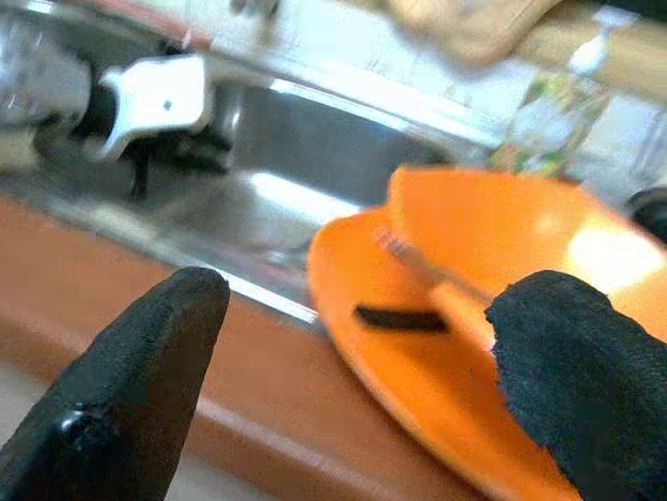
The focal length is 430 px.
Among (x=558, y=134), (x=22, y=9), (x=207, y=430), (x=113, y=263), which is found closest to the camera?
(x=207, y=430)

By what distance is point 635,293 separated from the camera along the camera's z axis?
0.252 m

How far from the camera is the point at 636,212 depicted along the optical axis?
15.32 inches

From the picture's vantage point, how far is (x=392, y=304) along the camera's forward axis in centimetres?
23.6

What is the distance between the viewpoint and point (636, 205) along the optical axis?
0.399 m

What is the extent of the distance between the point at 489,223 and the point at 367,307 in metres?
0.107

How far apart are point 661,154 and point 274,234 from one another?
512mm

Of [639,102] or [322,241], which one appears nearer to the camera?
[322,241]

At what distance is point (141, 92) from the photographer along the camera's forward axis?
11.76 inches

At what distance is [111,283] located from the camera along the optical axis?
214mm

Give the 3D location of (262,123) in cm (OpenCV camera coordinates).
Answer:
(-10.1, -18.0, 60.7)

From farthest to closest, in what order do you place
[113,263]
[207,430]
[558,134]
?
[558,134] > [113,263] > [207,430]

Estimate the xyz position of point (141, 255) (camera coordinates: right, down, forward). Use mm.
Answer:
(-106, 3, 236)

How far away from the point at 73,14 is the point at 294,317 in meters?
0.691

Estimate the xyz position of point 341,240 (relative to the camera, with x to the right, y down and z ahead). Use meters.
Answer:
(0.005, -0.006, 0.253)

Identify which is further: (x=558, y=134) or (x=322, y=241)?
(x=558, y=134)

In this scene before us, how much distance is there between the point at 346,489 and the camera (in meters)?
0.163

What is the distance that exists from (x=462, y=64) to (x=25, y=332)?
58.4cm

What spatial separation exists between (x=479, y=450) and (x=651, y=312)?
148 millimetres

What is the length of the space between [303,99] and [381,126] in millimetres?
117

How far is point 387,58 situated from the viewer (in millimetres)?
620

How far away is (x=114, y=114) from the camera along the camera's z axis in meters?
0.302

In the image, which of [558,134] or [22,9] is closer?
[558,134]
